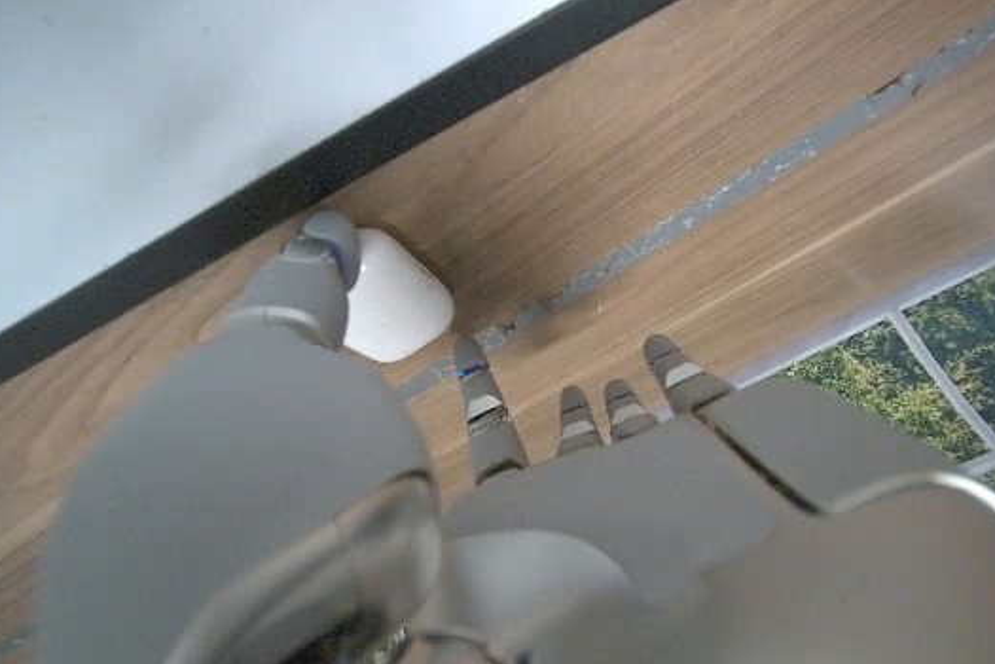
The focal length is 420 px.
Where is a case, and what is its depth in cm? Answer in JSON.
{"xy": [397, 298], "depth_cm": 15.7}
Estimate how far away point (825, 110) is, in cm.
17.9
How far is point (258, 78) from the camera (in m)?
0.099
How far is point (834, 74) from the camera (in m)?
0.165
